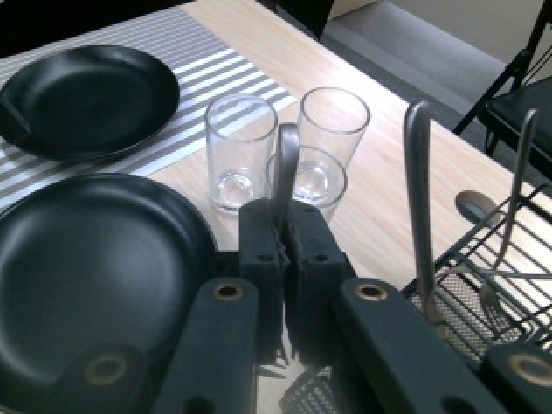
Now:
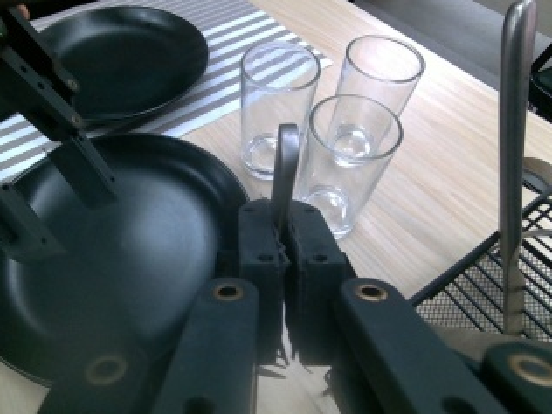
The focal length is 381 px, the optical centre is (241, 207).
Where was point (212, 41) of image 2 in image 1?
[184, 78]
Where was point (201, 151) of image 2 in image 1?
[168, 189]
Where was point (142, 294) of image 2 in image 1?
[114, 328]
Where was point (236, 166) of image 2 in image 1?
[205, 203]
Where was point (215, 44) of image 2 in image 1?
[187, 81]
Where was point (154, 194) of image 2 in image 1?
[125, 232]
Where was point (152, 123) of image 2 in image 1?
[123, 162]
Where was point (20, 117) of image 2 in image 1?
out of view
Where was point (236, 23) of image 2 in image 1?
[207, 61]
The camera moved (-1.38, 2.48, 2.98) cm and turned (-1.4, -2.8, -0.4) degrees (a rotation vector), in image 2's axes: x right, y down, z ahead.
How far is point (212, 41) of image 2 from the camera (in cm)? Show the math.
Match in image 1: (184, 78)
Lens distortion: small
Without the rotation = (184, 78) rotated by (1.4, 2.8, 0.4) degrees = (203, 68)
Disparity in y = 68 - 41 = 27 px
Pixels from centre = 68 - 207 = -139 px
Depth = (focal length · move down - pixels from centre · move ahead) / disparity = (381 · 2.48 - (-139) · 2.98) / 27 = (944.88 - (-414.22)) / 27 = 1359.1 / 27 = 50.3 cm
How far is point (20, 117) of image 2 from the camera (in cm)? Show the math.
Match in image 1: out of view, so can't triangulate
Depth by eye ≈ 40.4 cm
